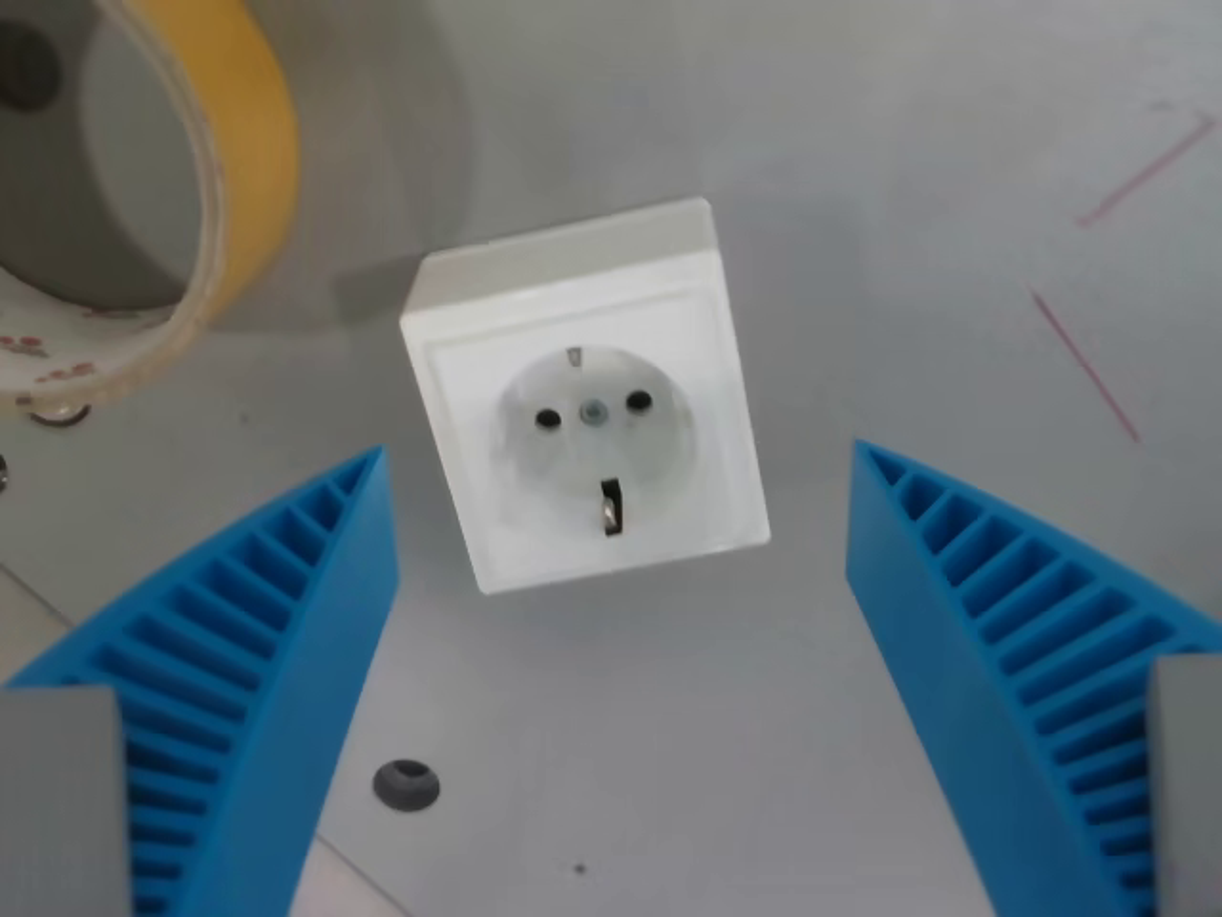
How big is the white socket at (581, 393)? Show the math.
Physical span ≈ 7.3 cm
Endpoints: (549, 232), (616, 569)
Apparent span = √((616 − 549)² + (569 − 232)²) = 344 px
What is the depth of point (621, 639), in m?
0.296
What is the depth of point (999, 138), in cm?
24.6
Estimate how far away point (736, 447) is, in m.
0.223
